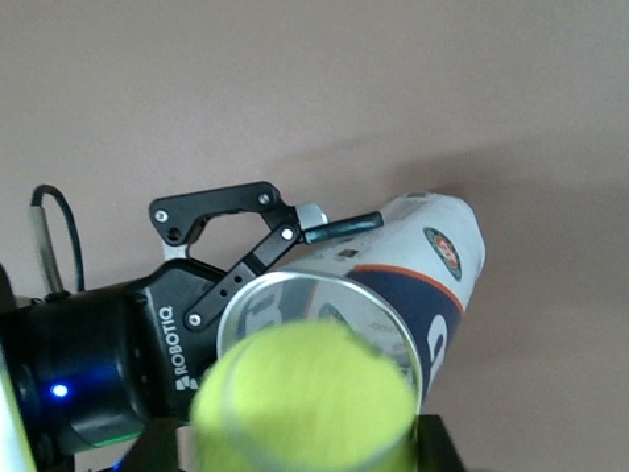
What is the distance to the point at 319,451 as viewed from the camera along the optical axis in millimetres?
132

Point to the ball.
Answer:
(307,435)

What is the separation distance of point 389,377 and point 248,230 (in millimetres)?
292

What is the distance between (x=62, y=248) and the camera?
1.719 feet

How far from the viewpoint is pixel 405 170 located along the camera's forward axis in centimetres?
35.6

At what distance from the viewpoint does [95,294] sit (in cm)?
23.6

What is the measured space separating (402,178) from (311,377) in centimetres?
24.0

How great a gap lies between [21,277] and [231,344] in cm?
45.7

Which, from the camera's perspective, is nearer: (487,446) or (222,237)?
(487,446)

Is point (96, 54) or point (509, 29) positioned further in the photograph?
point (96, 54)

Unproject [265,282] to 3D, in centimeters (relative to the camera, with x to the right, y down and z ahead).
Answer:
(-1.7, 1.6, 17.7)

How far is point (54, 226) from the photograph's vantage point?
1.709ft

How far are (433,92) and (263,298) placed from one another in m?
0.213

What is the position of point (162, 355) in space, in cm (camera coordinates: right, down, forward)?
(-7.0, 5.5, 23.7)

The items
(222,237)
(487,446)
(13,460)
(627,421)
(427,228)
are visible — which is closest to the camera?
(13,460)

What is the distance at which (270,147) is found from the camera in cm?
39.6

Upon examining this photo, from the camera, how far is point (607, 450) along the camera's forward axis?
341mm

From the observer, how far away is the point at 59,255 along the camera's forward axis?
530 mm
